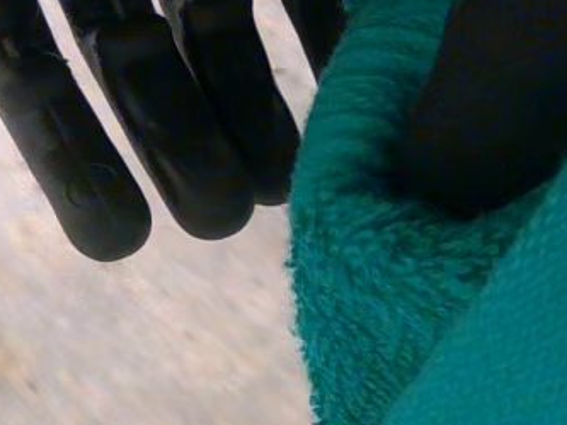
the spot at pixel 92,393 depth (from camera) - 50.7 cm
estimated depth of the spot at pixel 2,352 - 50.6 cm
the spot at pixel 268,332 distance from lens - 53.4 cm
